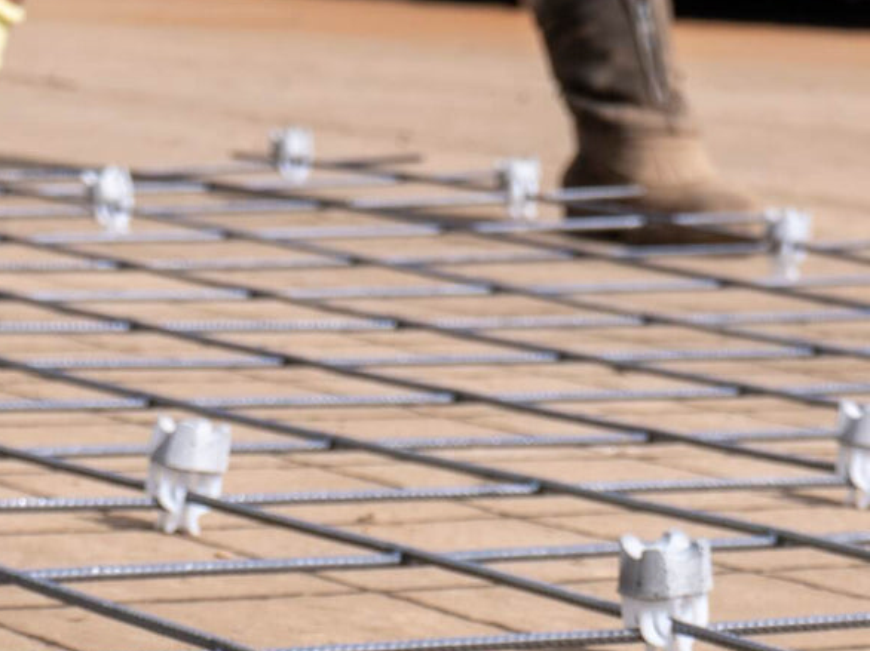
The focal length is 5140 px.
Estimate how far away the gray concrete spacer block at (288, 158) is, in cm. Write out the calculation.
Edge pixels: (292, 127), (292, 183)
Real span: about 6.2 cm
Span in the image = 183 - 127 = 56 px
Distance = focal length * real span / span in the image = 5140 * 6.2 / 56 = 569.1 cm
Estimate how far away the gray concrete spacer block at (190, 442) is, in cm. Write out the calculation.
Edge pixels: (151, 446), (232, 446)
Real span: about 3.7 cm
Span in the image = 232 - 151 = 81 px
Distance = focal length * real span / span in the image = 5140 * 3.7 / 81 = 234.8 cm
